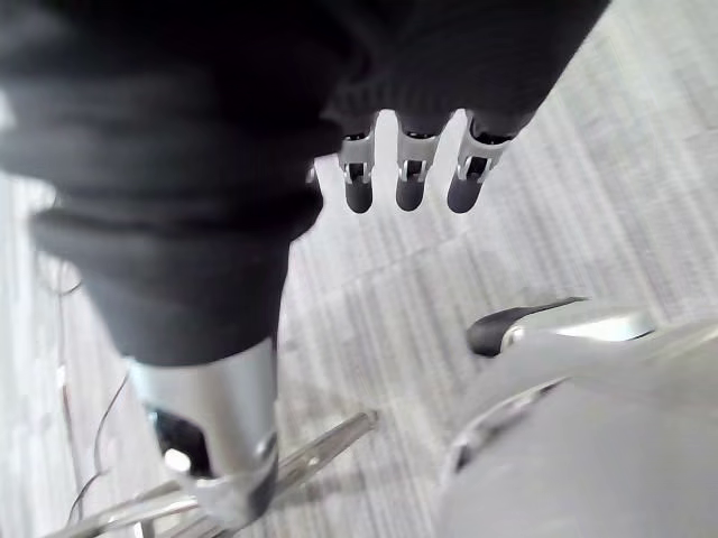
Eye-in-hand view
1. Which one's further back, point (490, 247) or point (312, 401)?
point (312, 401)
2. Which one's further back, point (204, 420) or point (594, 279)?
point (594, 279)
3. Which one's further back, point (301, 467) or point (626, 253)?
point (626, 253)
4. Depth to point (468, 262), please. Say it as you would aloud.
five hundred twenty-three millimetres
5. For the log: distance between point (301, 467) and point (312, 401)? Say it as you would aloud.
two hundred forty-five millimetres
